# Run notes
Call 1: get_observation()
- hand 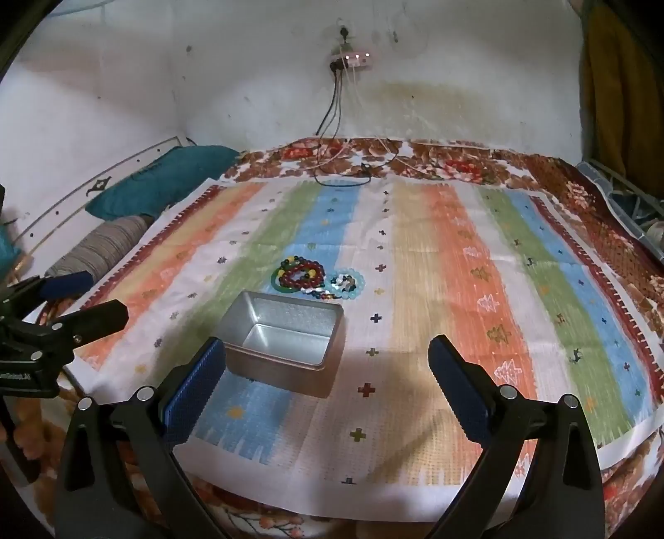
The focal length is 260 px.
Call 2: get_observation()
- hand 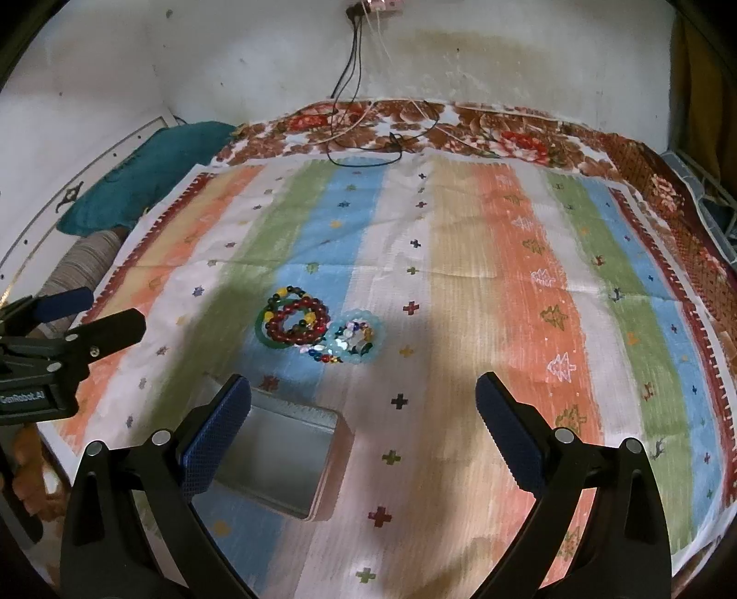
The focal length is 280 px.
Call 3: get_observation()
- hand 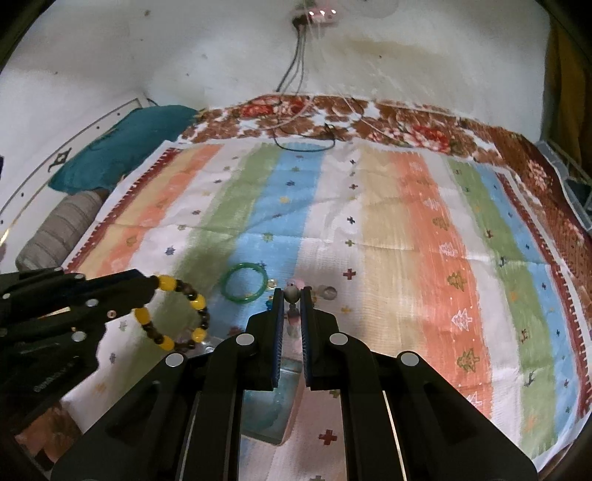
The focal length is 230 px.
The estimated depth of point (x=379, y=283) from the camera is 31.8 cm.
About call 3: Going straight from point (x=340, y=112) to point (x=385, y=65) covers 29.3 cm.
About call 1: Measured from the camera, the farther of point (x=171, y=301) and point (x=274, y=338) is point (x=171, y=301).
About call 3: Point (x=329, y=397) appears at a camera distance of 22.0 cm.
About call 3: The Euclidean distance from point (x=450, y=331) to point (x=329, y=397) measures 19.5 cm.
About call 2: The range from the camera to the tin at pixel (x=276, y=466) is 23.2 cm.
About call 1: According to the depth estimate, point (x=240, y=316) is 33.1 cm from the camera.
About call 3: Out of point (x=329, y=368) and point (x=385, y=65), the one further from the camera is point (x=385, y=65).
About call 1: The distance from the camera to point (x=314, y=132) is 104.0 cm.
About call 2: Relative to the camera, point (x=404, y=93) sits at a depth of 74.9 cm.
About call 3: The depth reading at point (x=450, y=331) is 25.5 cm.
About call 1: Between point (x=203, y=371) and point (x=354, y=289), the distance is 34.0 cm.
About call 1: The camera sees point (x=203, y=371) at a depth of 8.5 cm.
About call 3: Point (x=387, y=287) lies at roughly 31.4 cm from the camera.
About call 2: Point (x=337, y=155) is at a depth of 66.3 cm.
